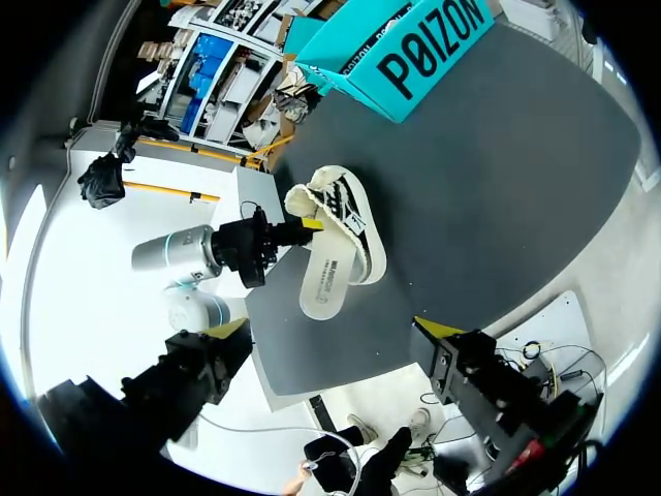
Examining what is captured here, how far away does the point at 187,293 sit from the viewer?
313 mm

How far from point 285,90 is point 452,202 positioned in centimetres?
187.2

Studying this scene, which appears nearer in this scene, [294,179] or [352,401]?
[294,179]

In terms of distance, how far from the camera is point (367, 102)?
363mm

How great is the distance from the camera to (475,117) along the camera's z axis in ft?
0.820

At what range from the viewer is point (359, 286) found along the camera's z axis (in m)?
0.401

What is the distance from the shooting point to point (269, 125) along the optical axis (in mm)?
2237

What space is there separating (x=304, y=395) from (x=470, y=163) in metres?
1.413

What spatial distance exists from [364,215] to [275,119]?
2.329m

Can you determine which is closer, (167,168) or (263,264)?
(263,264)

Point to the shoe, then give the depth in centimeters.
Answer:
(350,234), 33.9 centimeters

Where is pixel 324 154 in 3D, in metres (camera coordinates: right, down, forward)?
(-0.019, -0.230, 0.512)

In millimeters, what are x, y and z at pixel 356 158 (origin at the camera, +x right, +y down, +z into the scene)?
(52, -186, 433)

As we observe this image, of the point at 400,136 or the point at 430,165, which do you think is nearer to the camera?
the point at 430,165

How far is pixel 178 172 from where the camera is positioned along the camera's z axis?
168.1 centimetres

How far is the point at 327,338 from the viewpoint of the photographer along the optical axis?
1.479 feet

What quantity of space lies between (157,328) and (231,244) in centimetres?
136.0

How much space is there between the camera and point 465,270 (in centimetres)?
26.7
